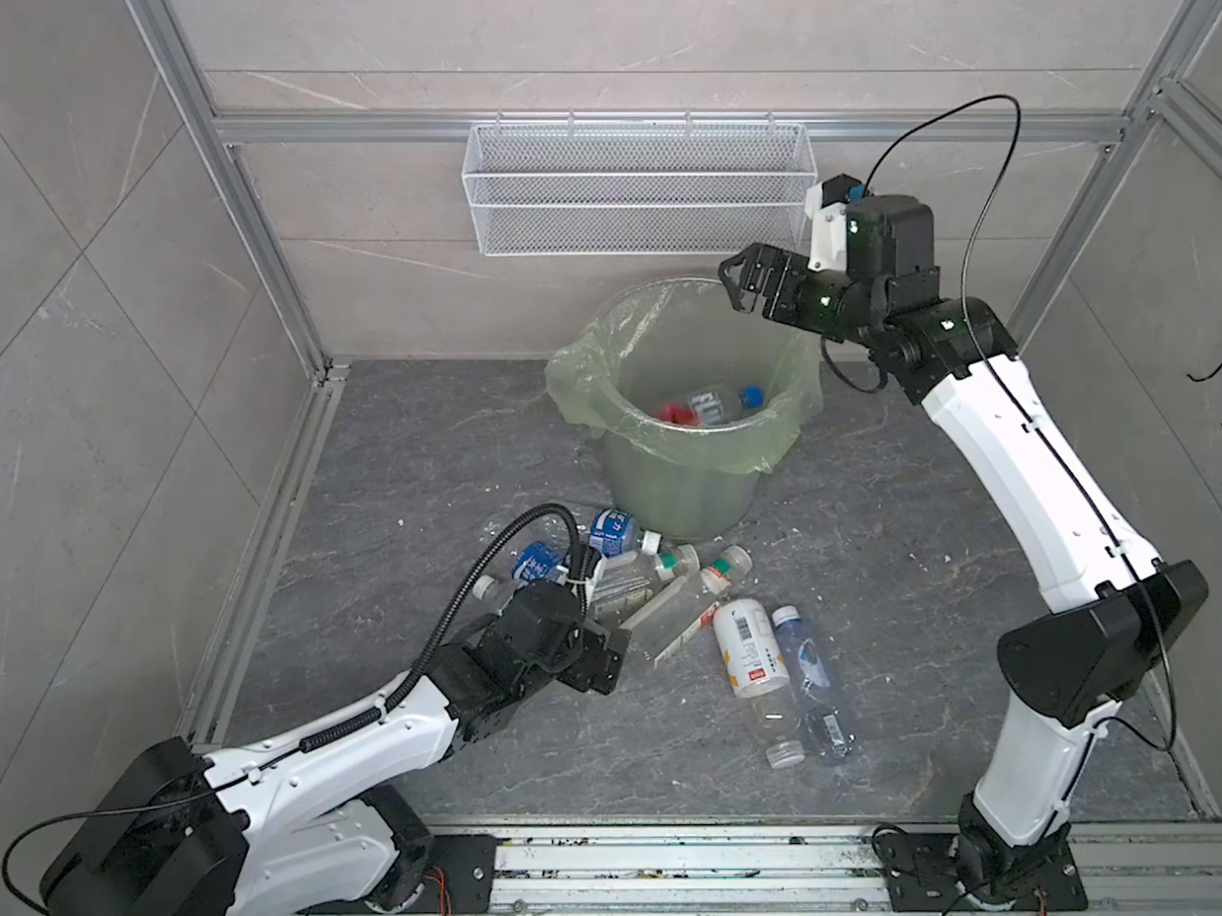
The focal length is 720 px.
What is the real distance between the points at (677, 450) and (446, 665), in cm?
34.1
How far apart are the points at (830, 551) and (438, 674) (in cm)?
59.2
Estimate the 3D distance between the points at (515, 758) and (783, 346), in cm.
58.0
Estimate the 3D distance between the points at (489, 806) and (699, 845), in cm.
23.5
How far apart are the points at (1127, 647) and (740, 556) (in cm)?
52.2
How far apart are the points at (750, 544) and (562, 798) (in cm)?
40.5
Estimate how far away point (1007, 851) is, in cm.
63.9
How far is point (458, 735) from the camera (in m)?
0.590
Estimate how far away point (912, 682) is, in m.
0.888
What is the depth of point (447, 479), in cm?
107.7
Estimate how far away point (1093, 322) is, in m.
1.053
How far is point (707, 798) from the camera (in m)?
0.806
